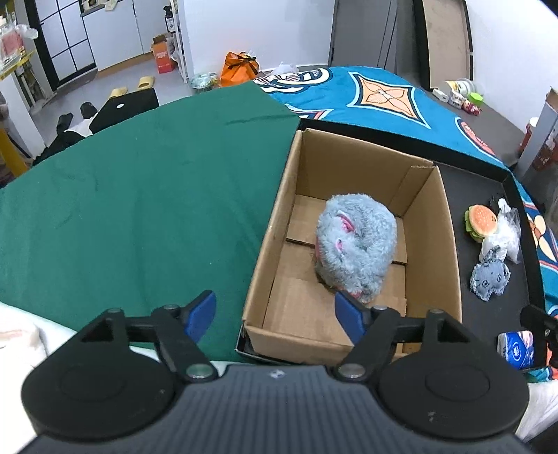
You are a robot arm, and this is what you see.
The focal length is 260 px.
Quick one: pixel <338, 182> nearer the lens than pixel <443, 203>?
A: No B: Yes
A

which is nearer, pixel <461, 286> or pixel <97, 154>
A: pixel <97, 154> B: pixel <461, 286>
B

Distance of pixel <140, 253> from the lens?
A: 65.4 centimeters B: 18.2 centimeters C: 27.9 centimeters D: 42.7 centimeters
C

Estimate the extra distance from the camera to pixel <253, 53> compared with pixel <283, 150>.
A: 41.3 centimeters B: 80.0 centimeters
B

Say how far pixel <253, 53> is from pixel <338, 182>.
A: 40.2 centimeters B: 22.4 centimeters C: 72.3 centimeters D: 130.0 centimeters
D

Let me check the distance from pixel <97, 154> to pixel <283, 150>.
A: 18.4 centimeters B: 34.5 centimeters C: 121.3 centimeters D: 64.7 centimeters
B

how far is it pixel <461, 286> to pixel <443, 203>
A: 12.6 centimeters B: 57.3 centimeters C: 5.9 centimeters D: 26.9 centimeters
A

